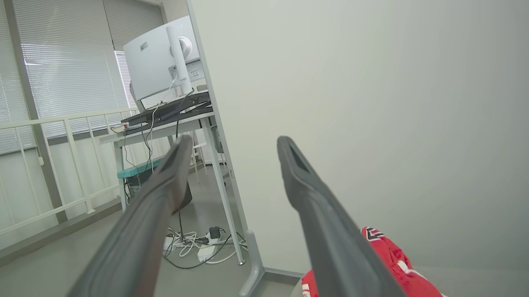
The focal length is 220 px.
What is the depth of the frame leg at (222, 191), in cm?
109.0
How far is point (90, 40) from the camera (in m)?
2.552
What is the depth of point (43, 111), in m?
2.119
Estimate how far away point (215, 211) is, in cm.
178.2
